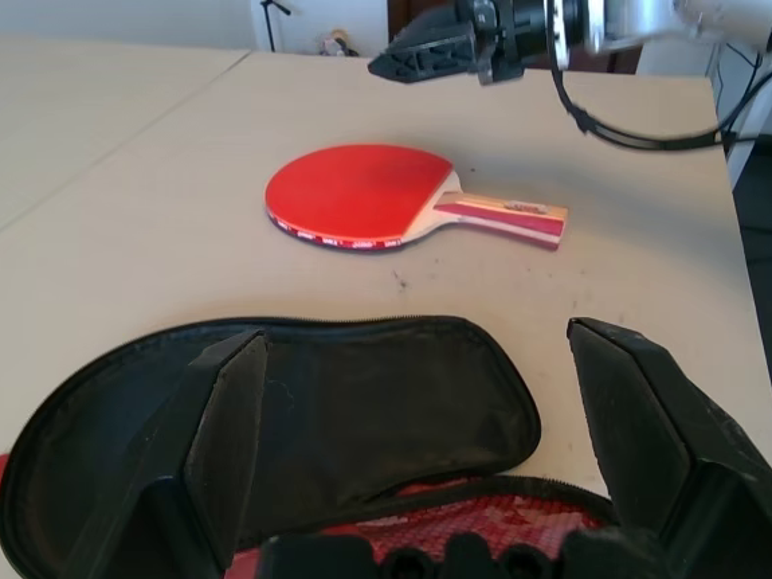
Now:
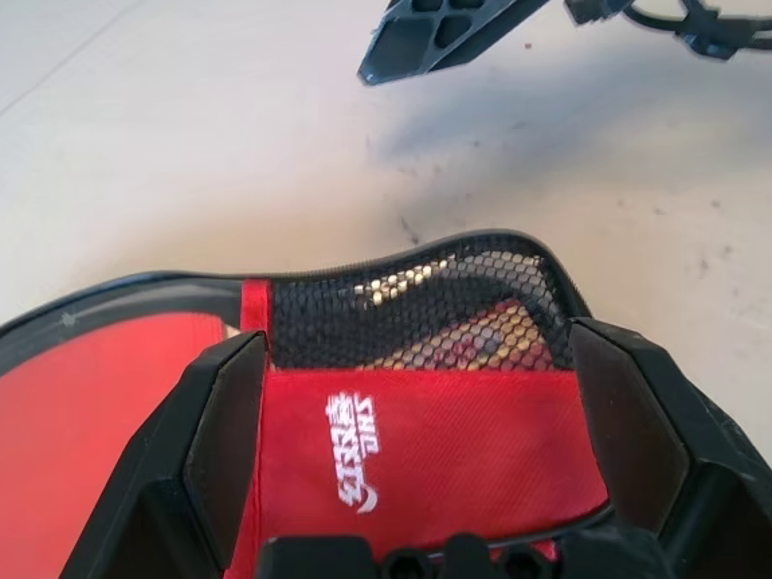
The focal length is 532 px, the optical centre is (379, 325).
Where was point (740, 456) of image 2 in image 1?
on the gripper
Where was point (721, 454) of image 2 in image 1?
on the gripper
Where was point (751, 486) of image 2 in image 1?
on the gripper
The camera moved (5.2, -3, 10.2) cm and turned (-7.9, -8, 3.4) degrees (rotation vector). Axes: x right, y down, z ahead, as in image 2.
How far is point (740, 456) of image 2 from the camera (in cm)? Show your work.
Same point in image 1: it moves with the camera, so can't triangulate
Depth ≈ 7.5 cm
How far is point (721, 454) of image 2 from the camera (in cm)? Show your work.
Same point in image 1: it moves with the camera, so can't triangulate
Depth ≈ 7.5 cm
